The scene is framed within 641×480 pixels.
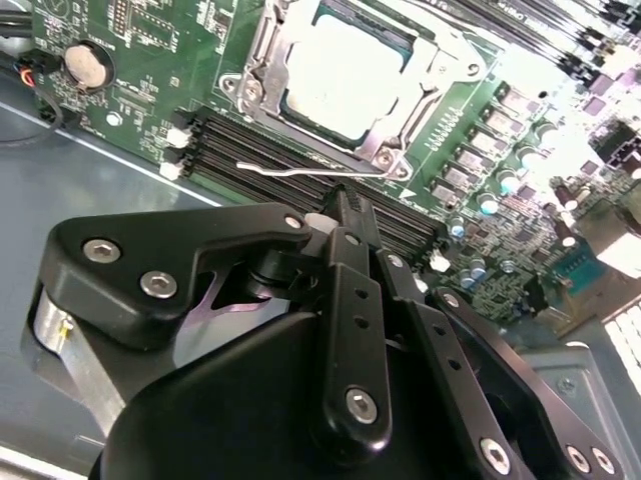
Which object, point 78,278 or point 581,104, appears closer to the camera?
point 78,278

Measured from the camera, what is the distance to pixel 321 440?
0.06m

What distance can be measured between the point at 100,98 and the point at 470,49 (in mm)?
182

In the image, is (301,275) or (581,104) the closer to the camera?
(301,275)

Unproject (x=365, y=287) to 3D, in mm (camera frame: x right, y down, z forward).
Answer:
(11, 13, 98)

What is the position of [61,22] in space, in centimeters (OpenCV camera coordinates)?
(-12.2, -10.1, 18.5)

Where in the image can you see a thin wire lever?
(291,171)

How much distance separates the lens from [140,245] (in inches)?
3.13

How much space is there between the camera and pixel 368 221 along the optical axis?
0.15 metres

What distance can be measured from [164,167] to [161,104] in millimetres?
32

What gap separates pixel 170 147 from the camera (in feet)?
0.65

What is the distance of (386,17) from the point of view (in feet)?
0.52

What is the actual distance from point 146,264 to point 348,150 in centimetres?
13.5

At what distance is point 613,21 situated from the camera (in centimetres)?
14.4

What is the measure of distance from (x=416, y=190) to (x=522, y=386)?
0.416 ft

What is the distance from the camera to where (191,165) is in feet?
0.69

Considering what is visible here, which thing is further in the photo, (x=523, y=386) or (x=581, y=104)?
(x=581, y=104)

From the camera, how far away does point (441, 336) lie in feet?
0.31

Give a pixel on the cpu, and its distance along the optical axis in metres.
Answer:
(345, 81), 0.171 metres
